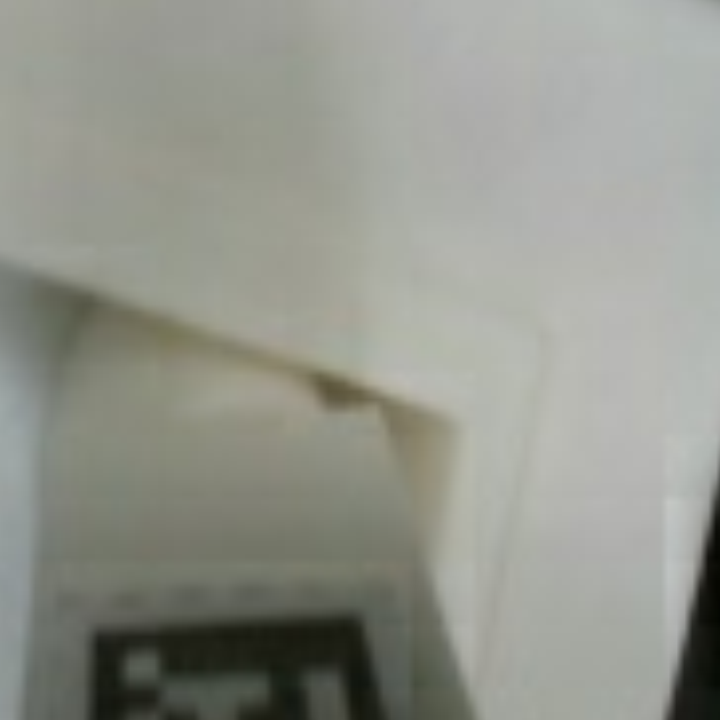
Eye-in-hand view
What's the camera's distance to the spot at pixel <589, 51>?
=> about 120 millimetres
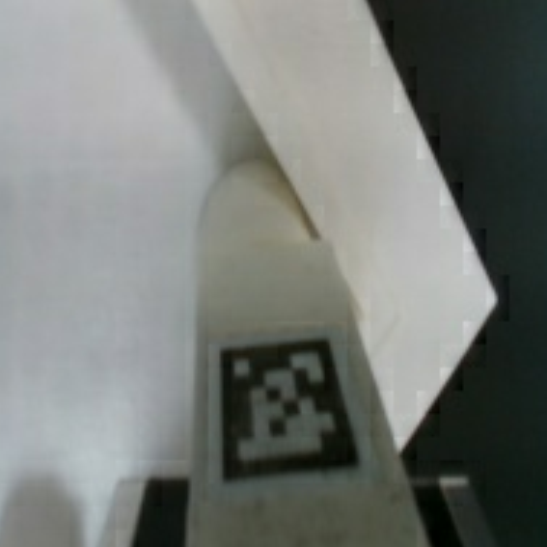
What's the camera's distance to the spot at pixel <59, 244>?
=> about 131 millimetres
